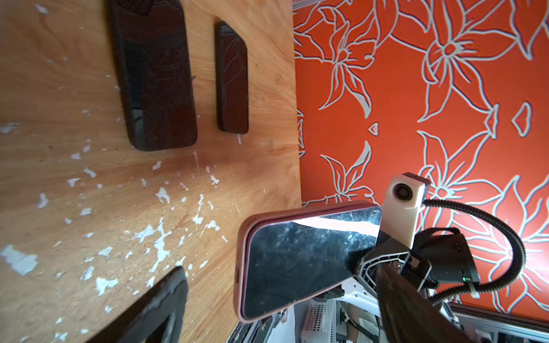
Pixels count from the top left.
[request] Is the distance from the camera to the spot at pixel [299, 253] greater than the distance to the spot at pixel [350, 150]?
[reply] No.
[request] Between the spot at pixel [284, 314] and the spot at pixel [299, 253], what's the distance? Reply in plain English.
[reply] Somewhere around 0.493 m.
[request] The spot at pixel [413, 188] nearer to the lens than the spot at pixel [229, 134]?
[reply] Yes.
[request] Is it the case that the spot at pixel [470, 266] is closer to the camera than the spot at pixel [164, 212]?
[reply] No.
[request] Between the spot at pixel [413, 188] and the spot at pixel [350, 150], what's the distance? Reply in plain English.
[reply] It comes to 0.498 m.
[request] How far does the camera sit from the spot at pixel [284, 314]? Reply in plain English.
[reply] The camera is 0.524 m from the spot at pixel [284, 314].
